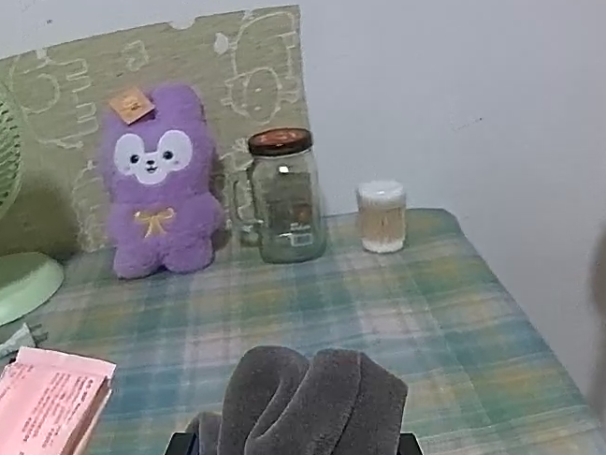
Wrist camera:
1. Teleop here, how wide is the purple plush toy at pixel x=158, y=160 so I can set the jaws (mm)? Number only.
119
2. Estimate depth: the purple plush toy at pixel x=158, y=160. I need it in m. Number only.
0.611
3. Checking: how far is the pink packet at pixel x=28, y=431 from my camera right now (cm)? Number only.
14.2
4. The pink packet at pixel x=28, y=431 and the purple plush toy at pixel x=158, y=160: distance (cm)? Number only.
51.3
